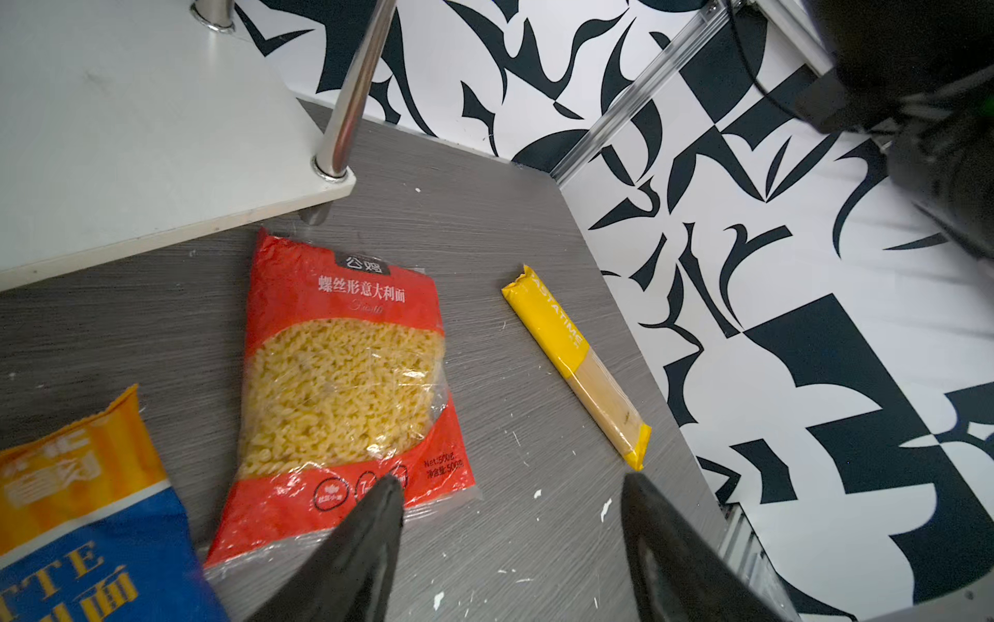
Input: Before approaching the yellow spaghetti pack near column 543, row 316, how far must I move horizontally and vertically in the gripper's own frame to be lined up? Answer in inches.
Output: 2.1 to the right, then 6.0 down
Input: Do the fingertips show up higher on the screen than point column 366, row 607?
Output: yes
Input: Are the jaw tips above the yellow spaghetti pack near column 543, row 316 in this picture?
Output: no
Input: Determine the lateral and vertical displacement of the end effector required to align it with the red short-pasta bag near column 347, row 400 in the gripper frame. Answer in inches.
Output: 4.8 to the left, then 3.8 down
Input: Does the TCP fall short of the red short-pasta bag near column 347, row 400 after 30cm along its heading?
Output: no
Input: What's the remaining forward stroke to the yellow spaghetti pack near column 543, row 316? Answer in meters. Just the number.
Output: 0.364
